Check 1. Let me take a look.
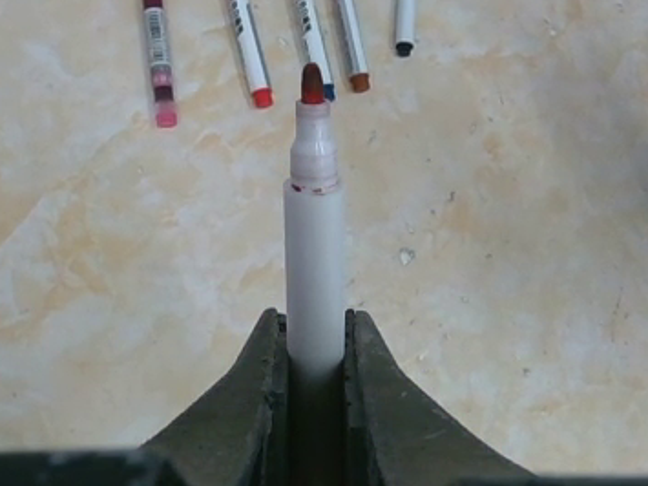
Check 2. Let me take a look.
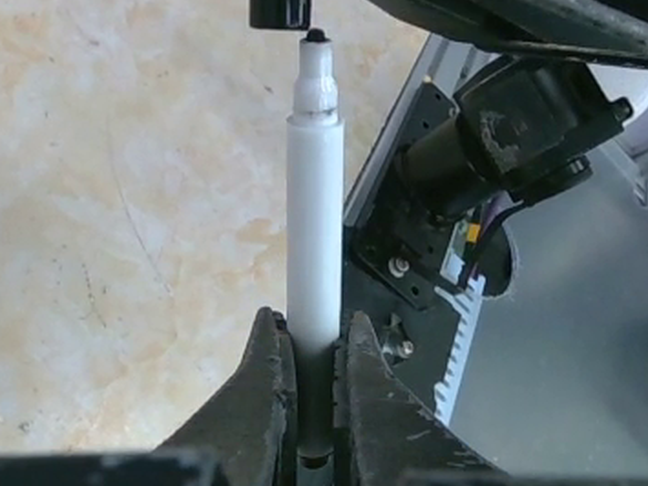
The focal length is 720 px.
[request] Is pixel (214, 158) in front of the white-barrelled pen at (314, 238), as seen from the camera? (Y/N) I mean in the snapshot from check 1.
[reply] N.
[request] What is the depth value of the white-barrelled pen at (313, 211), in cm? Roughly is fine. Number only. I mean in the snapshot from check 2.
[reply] 11
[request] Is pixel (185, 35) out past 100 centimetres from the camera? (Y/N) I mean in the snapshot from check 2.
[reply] N.
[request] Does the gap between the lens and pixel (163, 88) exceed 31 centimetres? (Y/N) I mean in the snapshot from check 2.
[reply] Y.
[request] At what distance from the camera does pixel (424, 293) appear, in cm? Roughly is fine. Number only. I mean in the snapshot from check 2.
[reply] 48
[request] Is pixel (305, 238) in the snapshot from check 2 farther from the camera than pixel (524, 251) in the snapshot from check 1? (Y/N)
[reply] N.
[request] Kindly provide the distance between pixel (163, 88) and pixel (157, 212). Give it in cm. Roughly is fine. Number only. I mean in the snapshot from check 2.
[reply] 8
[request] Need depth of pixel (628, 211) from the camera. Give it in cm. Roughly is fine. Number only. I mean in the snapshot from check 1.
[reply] 42
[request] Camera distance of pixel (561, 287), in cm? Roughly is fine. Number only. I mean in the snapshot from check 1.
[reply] 40
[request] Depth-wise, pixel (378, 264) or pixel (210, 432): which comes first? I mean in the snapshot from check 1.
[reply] pixel (210, 432)
